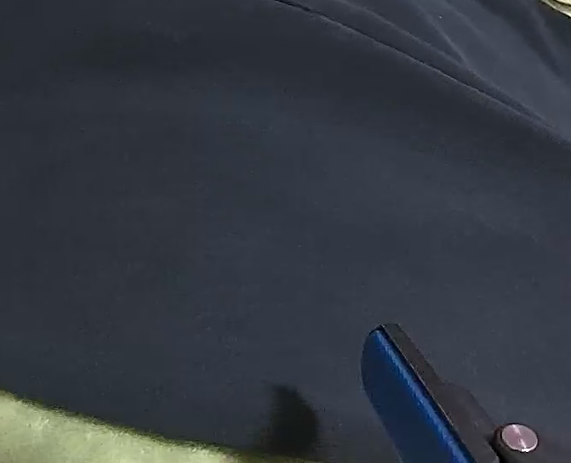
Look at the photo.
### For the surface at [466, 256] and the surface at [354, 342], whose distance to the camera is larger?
the surface at [466, 256]

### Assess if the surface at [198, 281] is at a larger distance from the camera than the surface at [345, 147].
no

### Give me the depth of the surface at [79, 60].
0.180 metres

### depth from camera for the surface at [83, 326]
0.134 metres

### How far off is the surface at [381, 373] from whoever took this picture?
0.117 metres

